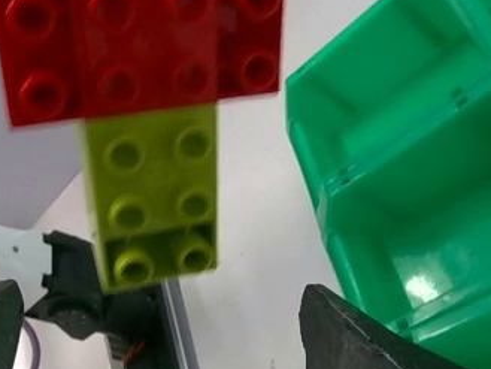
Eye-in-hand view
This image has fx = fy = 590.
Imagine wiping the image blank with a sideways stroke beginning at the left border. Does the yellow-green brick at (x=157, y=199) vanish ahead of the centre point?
Yes.
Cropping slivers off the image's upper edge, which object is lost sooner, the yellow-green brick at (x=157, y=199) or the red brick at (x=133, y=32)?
The red brick.
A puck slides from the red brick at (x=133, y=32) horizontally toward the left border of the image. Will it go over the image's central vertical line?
No.
